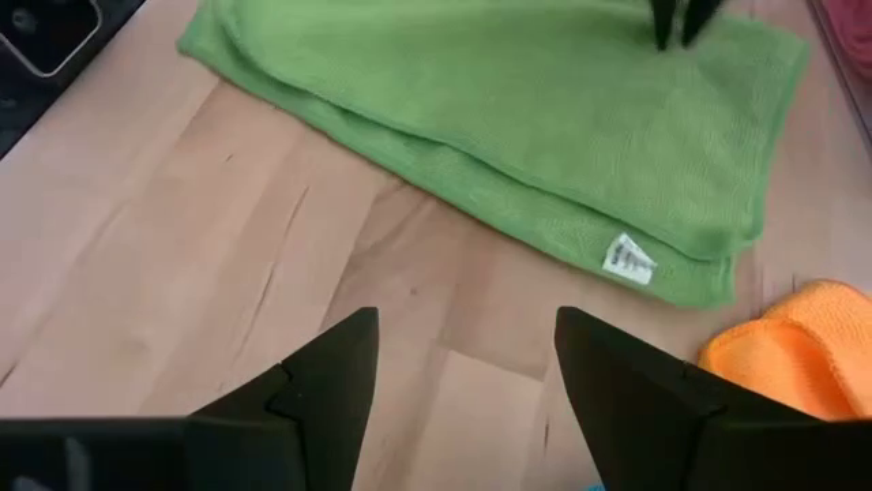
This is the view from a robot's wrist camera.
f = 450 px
### Are you pointing at the bright green microfiber towel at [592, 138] closely enough that the miss is under 40 mm? Reply YES or NO.
NO

### What's the horizontal offset of the small white care label from the tool tip in this view, in millimeters?
81 to the right

### What horizontal-and-vertical displacement aligns the gripper with the cloth at [795, 355], in millimeters?
144 to the right, 53 down

### how much further does the gripper need to advance to be level with the cloth at [795, 355]
I need it in millimeters. Just the number.
63

